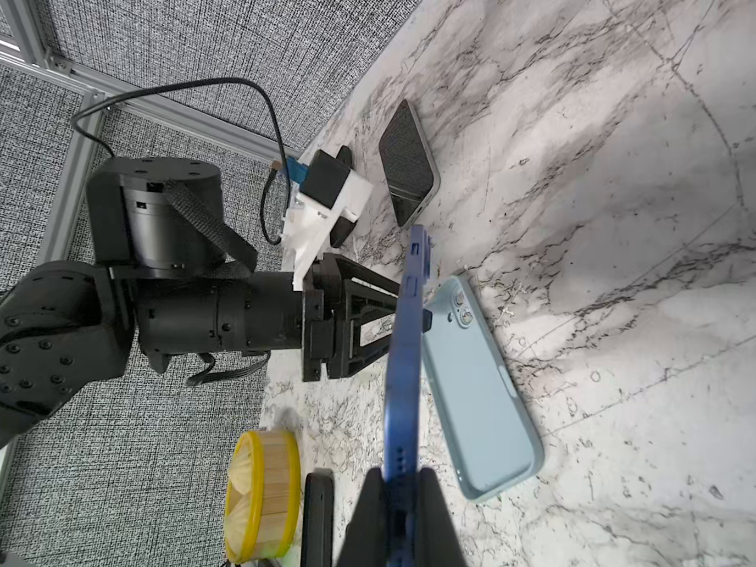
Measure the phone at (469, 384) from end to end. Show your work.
Real size ~ 15.5 cm
Endpoints: (435, 294), (509, 486)
Apparent size = sqrt((509 - 435)**2 + (486 - 294)**2) = 206 px
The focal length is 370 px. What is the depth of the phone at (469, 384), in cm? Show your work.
Distance from the camera = focal length * real size / apparent size = 370 * 15.5 / 206 = 27.8 cm
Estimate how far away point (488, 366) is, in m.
0.274
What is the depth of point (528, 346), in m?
0.248
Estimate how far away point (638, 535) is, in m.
0.177
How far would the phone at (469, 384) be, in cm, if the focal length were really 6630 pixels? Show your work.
Distance from the camera = focal length * real size / apparent size = 6630 * 15.5 / 206 = 498.9 cm
